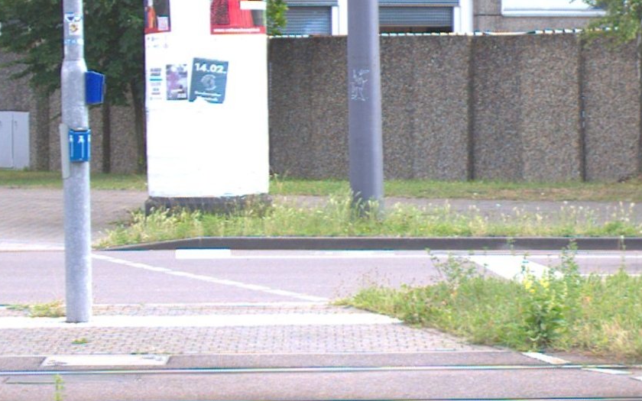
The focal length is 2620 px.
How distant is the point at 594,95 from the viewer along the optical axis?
131ft

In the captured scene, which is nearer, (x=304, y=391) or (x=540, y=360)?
(x=304, y=391)

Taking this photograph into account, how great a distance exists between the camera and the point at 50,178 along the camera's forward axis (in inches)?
1629

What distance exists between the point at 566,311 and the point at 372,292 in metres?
4.49

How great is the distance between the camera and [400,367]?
13.9 m

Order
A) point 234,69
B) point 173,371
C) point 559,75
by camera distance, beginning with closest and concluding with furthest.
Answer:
point 173,371 → point 234,69 → point 559,75

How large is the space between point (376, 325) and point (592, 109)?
24.5 metres

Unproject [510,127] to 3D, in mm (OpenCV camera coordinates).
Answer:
(2975, -1136, 41006)

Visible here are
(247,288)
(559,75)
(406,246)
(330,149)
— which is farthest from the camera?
(330,149)

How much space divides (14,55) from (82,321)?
33.9 meters

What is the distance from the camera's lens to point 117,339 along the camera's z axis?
1524 centimetres

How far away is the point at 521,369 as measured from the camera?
542 inches

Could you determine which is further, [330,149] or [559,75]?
[330,149]

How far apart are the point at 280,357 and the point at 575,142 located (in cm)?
2617

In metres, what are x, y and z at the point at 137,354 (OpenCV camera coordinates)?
(-1.02, 0.84, 14.48)

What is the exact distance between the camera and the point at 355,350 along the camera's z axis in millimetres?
14647

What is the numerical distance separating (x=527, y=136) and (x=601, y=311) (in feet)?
83.7

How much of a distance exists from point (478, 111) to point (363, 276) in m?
20.6

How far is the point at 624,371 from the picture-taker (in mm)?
13662

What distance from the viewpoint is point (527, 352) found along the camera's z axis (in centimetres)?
1441

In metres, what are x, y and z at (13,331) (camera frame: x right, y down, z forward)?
(-1.84, 0.77, 15.67)

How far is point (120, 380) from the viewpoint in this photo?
13401 millimetres
